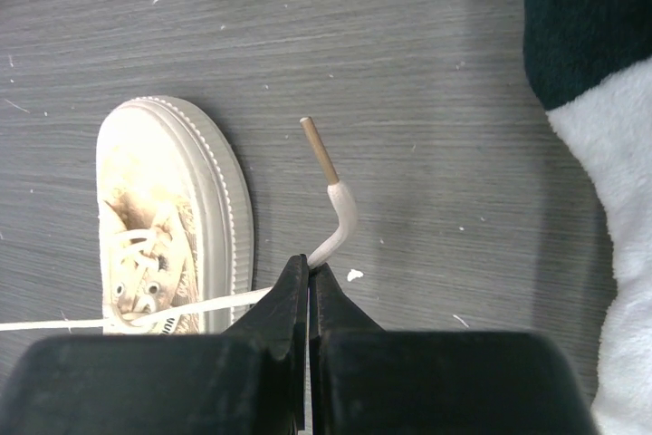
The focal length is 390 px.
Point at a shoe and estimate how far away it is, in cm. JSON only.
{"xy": [171, 189], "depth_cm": 23.1}
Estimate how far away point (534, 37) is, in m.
0.12
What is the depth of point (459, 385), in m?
0.03
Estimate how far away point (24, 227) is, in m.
0.37
